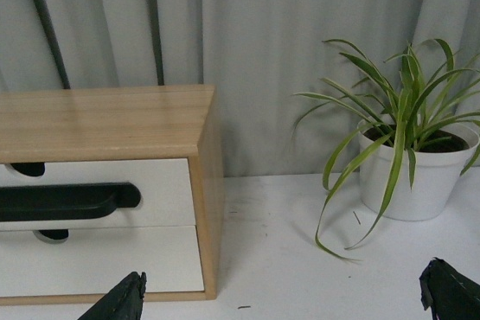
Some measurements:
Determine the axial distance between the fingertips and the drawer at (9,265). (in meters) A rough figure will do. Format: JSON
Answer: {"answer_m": 0.23}
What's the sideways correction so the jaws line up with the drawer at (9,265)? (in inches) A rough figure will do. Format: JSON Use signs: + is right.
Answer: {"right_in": -11}
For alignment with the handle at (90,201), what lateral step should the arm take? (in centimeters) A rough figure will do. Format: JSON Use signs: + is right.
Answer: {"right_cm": -15}
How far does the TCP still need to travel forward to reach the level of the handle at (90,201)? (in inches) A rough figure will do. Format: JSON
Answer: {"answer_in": 8}
